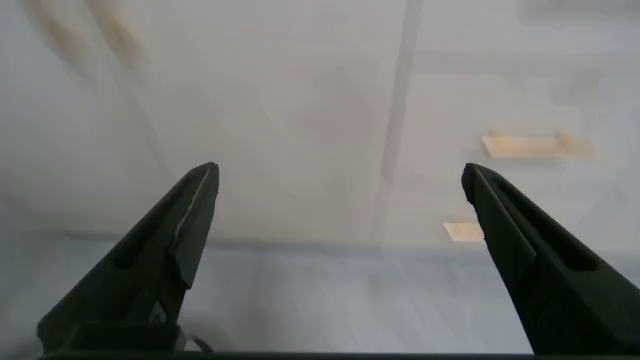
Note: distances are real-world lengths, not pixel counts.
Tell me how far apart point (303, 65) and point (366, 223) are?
1.316 ft

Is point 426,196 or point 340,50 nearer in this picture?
point 340,50

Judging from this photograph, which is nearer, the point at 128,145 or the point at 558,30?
the point at 558,30

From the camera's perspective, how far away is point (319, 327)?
70.3 cm

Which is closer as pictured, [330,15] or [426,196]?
[330,15]

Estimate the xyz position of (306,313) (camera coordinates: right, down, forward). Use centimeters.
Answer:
(-2.7, 29.8, 72.4)

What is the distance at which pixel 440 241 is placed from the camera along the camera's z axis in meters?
0.778

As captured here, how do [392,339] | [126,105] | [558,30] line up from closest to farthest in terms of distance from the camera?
[558,30] < [126,105] < [392,339]

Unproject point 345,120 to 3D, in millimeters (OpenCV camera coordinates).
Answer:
(42, -91, 519)

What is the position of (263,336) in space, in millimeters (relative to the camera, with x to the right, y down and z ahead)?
(-117, 336, 696)

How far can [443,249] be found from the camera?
0.809 meters

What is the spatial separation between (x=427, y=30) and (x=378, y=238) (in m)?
0.496

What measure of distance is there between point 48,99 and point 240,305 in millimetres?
532

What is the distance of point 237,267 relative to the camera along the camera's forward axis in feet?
2.647

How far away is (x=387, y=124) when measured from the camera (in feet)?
1.701

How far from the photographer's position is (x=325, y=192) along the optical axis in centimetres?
66.0

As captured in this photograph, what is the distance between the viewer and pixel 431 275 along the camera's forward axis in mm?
777

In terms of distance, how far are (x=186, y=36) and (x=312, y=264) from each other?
1.862 ft

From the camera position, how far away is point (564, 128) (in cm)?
50.3

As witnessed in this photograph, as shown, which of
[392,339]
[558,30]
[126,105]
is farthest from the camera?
[392,339]

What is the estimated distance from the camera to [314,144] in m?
0.561

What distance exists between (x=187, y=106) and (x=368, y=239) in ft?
1.628

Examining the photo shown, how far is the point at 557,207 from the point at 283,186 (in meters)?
0.548
